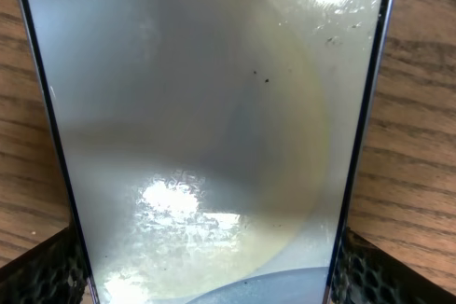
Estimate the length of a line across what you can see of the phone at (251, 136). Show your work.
Physical size ≈ 8.3 cm
Edges: (52, 136), (363, 136)
Size in the image = 363 - 52 = 311 px
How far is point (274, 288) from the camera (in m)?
0.10
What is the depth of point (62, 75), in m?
0.07
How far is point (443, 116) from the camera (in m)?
0.08
